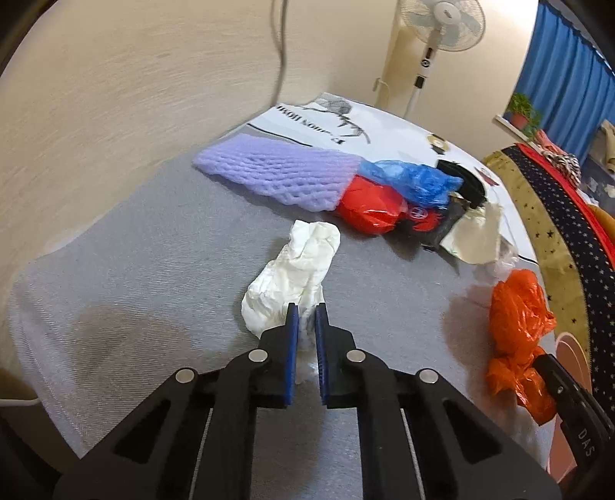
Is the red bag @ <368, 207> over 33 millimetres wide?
yes
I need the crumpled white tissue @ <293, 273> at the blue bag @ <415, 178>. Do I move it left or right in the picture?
right
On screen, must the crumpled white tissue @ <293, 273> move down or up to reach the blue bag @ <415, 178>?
up
